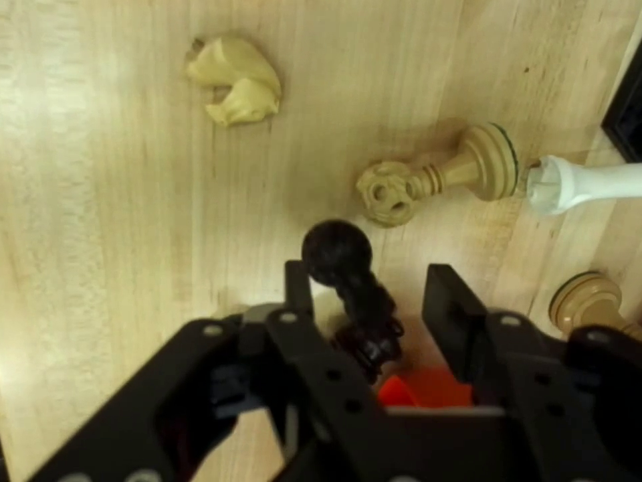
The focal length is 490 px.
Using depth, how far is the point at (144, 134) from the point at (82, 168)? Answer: 2.6 centimeters
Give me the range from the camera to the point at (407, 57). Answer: Somewhere near 18.7 centimeters.
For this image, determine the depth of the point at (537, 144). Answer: Depth: 22.0 centimeters.
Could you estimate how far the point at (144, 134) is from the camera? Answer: It's roughly 17.3 centimeters from the lens.
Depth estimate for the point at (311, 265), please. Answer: Approximately 16.9 centimeters.
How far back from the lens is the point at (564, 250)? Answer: About 25.4 centimeters.
